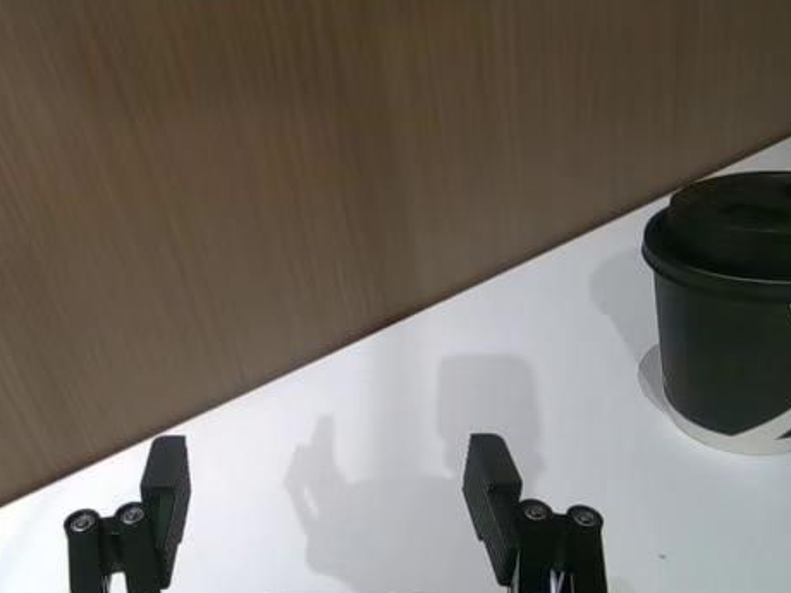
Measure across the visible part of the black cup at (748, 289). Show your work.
Actual size ≈ 12.1 cm
Endpoints: (748, 172), (748, 452)
Size in pixels = 452 - 172 = 280 px
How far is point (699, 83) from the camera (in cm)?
50.3
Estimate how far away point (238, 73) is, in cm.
34.2
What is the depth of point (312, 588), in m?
0.28
